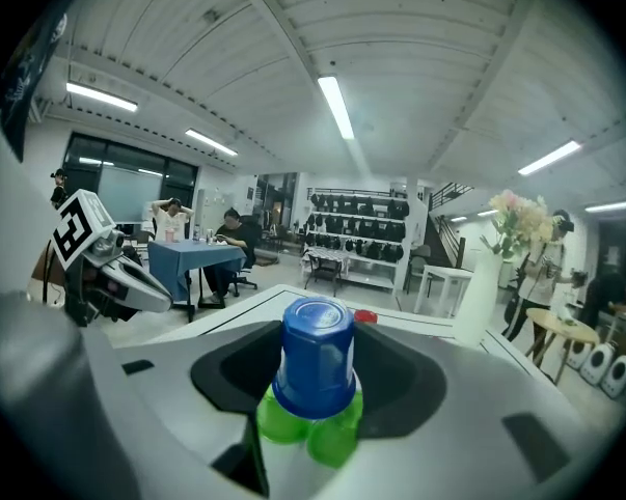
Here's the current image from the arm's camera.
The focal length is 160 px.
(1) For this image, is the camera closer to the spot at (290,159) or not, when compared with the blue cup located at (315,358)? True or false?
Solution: False.
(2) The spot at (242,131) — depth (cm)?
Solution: 260.6 cm.
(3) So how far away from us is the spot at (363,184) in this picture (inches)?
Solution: 149.7 in.
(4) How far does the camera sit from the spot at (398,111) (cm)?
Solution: 159.6 cm.
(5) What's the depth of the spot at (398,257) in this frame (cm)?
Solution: 274.8 cm.
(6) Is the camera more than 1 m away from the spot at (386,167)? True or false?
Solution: True.
